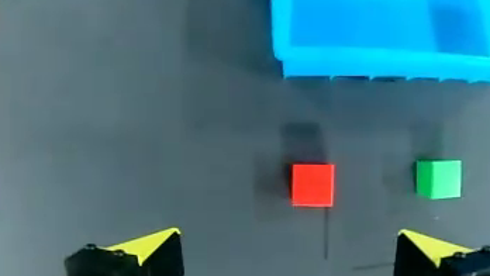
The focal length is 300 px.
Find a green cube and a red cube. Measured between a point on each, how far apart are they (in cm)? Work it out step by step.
Green cube: pixel (438, 176), depth ≈ 20.7 cm
Red cube: pixel (310, 179), depth ≈ 20.7 cm
Offset across the image ≈ 10.1 cm
Depth offset = 20.7 - 20.7 = 0.0 cm
Distance = √(offset across the image² + depth offset²) = √(10.1² + 0.0²) = 10.1 cm
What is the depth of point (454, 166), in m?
0.208
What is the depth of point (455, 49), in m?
0.243
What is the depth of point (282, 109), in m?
0.239
